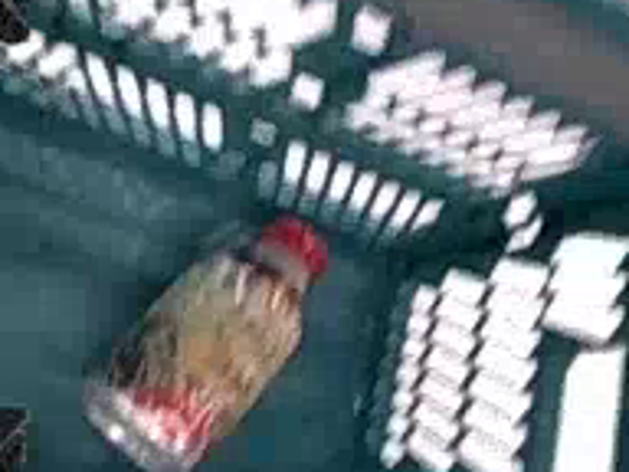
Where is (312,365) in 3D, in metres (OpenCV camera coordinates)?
(-0.001, 0.077, 0.423)

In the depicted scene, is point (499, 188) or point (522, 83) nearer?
point (522, 83)

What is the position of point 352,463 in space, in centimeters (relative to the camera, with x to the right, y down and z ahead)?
(2.2, 13.3, 41.7)

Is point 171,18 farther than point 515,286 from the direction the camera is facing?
No

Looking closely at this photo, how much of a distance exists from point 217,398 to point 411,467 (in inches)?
4.56

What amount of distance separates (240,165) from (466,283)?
13.7 centimetres

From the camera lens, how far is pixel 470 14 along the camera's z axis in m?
0.22

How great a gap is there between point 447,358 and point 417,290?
58 mm

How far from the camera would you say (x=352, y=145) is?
32.7 centimetres

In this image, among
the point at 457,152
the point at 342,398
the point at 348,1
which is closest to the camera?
the point at 348,1

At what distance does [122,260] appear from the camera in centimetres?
38.5

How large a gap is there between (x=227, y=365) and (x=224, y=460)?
0.315 feet

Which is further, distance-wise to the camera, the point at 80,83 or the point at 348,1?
the point at 80,83

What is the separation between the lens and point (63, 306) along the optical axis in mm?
369

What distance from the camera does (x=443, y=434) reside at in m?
0.35

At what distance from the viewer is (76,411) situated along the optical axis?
1.193ft

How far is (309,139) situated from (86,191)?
0.13 meters

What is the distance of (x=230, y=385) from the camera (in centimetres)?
32.1

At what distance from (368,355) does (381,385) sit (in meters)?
0.02

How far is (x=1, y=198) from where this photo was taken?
1.200 feet

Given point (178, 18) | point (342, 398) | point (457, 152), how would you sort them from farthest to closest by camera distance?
1. point (342, 398)
2. point (457, 152)
3. point (178, 18)

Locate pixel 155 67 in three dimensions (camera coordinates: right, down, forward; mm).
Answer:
(-68, -72, 303)

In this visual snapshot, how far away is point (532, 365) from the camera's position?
1.030 ft
